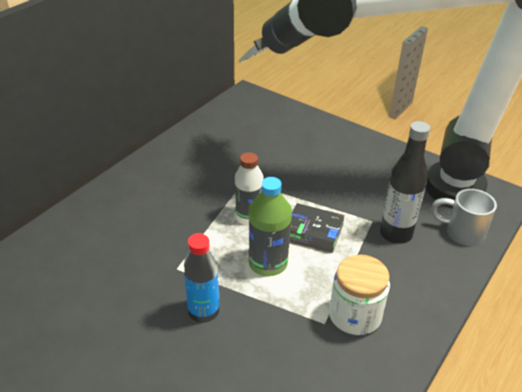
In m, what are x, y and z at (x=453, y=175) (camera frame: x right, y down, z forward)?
(0.358, -0.037, 1.127)

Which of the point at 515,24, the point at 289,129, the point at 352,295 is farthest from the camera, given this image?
the point at 289,129

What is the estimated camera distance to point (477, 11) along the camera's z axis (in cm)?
379.6

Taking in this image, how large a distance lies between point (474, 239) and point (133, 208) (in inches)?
24.56

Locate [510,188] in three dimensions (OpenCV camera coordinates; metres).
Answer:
(0.497, -0.015, 1.211)

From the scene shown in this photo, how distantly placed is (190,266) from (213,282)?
4.7cm

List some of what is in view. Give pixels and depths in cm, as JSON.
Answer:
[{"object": "box", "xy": [316, 227], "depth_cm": 107.3}, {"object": "bottle", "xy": [269, 229], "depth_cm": 95.1}]

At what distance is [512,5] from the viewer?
937 mm

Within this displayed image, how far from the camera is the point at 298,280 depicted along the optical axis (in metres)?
1.02

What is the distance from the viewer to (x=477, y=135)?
107.6 cm

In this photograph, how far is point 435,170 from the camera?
3.918ft

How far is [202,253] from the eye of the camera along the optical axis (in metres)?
0.86

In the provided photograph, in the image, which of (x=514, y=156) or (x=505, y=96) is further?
(x=514, y=156)

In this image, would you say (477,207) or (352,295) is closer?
(352,295)

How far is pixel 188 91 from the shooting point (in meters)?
1.41

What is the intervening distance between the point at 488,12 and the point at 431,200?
3.04 m

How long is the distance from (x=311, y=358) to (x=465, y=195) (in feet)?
1.40

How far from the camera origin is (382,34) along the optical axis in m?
3.52
